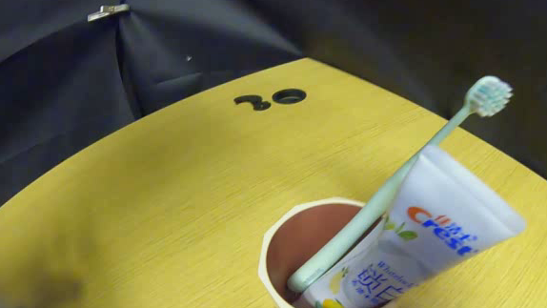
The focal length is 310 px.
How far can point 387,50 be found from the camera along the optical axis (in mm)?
406

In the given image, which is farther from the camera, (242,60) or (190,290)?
(242,60)

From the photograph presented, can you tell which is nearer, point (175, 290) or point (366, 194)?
point (175, 290)

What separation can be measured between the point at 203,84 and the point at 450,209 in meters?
0.796

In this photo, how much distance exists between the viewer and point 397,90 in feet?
1.479

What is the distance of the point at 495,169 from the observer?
0.304m

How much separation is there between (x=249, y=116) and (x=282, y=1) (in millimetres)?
276

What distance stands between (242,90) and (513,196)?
46.7 centimetres

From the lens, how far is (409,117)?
409 mm

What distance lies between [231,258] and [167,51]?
0.707m

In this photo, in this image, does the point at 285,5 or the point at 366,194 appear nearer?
the point at 366,194

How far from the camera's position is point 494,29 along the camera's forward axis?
9.27 inches

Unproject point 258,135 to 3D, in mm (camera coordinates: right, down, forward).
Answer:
(-21, -28, 421)

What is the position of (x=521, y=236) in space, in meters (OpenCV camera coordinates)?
(0.246, 0.086, 0.222)

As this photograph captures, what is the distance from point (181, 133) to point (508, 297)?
478mm

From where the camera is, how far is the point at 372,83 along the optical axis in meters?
0.500

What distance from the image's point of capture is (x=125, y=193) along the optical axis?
369 millimetres

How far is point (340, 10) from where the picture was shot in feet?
1.390

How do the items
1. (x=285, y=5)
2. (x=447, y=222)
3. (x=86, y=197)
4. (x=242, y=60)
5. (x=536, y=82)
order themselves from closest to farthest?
1. (x=447, y=222)
2. (x=536, y=82)
3. (x=86, y=197)
4. (x=285, y=5)
5. (x=242, y=60)

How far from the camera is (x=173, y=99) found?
86.4cm

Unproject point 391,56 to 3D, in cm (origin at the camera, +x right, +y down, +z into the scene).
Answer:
(16.1, -16.9, 40.9)

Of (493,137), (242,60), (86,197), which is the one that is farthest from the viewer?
(242,60)

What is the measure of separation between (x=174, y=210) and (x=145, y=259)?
72 millimetres
